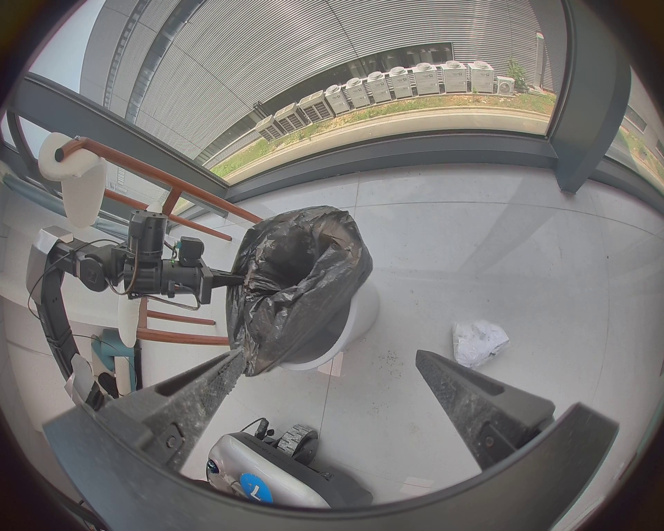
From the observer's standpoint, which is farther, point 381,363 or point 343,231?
point 381,363

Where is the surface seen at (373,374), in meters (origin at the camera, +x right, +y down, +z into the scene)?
(0.107, 0.272, 0.408)

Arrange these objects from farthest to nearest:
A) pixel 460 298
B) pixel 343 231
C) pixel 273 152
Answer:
pixel 273 152 > pixel 460 298 > pixel 343 231

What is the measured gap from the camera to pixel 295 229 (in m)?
0.281

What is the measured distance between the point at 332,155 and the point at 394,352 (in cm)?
64.3

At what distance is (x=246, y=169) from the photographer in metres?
0.760

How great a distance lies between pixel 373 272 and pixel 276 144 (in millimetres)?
646

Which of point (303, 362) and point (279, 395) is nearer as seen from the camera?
point (303, 362)

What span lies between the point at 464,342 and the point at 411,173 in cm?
47.1

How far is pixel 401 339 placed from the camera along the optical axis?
15.73 inches

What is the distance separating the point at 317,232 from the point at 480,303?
15.44 inches

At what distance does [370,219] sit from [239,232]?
2.131 feet

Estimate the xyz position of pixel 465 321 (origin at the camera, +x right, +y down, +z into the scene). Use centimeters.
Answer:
(30.5, 12.5, 34.1)

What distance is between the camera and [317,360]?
236 mm

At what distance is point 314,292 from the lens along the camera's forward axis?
0.221 metres

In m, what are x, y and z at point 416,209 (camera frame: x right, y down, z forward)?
(0.233, -0.156, 0.454)

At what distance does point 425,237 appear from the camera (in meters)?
0.428

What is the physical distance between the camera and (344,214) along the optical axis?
0.814 feet

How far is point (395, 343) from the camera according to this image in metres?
0.404

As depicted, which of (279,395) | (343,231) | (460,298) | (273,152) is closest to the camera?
(343,231)

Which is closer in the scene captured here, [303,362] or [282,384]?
[303,362]

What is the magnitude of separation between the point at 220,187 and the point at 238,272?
2.720 ft

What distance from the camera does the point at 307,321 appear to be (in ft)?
0.742
